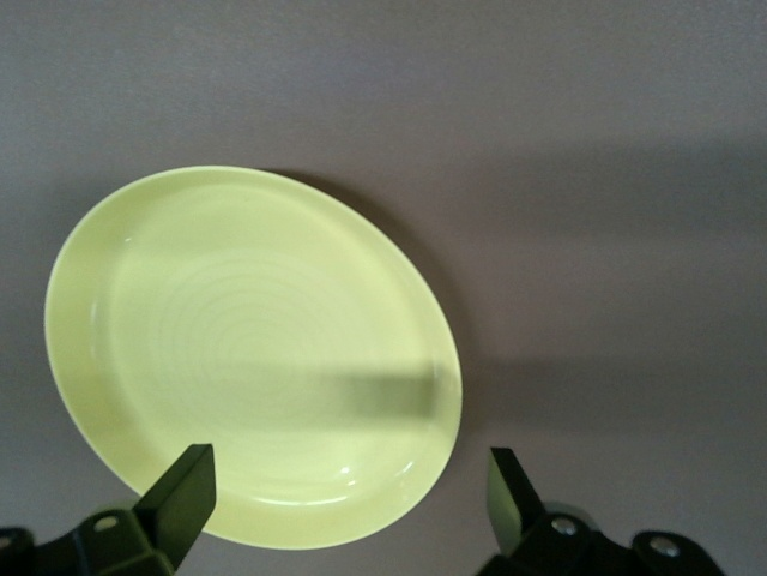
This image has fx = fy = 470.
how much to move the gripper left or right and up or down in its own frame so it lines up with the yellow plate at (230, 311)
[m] 0.057m left; 0.045m up
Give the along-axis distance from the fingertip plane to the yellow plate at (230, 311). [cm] Approximately 4.6cm
